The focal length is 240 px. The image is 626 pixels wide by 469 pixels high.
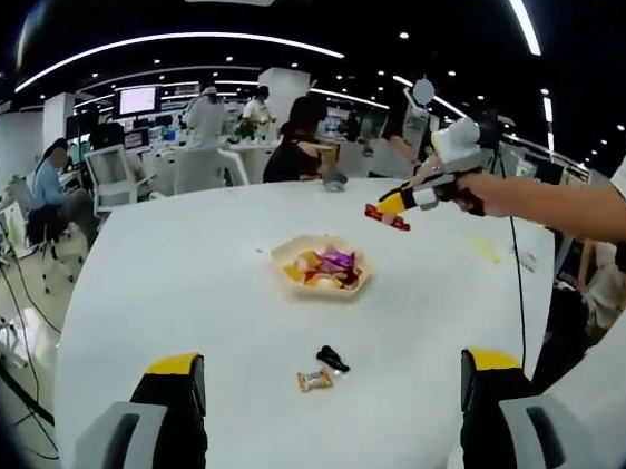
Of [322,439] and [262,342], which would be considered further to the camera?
[262,342]

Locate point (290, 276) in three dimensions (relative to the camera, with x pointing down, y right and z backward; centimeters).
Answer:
(8.3, -4.5, -45.8)

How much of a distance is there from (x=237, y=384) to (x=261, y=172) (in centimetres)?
285.1

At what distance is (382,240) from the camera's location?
65.1 centimetres

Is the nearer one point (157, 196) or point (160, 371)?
point (160, 371)

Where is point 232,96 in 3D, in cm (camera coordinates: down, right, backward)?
(-371.1, -221.4, -530.8)

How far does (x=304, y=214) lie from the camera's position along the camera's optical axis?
0.780 metres

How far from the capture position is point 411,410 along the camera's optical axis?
0.218 meters

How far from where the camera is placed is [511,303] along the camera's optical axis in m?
0.402

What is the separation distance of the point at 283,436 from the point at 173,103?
22.494 feet

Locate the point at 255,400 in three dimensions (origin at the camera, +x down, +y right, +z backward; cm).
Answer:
(20.0, -7.4, -23.0)

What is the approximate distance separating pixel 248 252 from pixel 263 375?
12.65 inches

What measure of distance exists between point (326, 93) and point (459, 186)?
19.605ft

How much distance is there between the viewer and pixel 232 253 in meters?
0.527

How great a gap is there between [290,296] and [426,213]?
2.494ft

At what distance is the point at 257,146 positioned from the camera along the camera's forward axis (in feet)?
9.010

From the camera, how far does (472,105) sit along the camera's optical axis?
12.967 ft

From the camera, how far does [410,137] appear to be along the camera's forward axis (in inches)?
54.49

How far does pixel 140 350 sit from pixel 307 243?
0.425 m

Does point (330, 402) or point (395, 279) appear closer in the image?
point (330, 402)

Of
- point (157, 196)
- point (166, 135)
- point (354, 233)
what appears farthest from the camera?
point (166, 135)

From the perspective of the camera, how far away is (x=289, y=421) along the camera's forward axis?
0.209 metres

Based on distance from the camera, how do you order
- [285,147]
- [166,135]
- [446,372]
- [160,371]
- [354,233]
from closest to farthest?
[160,371] → [446,372] → [354,233] → [285,147] → [166,135]
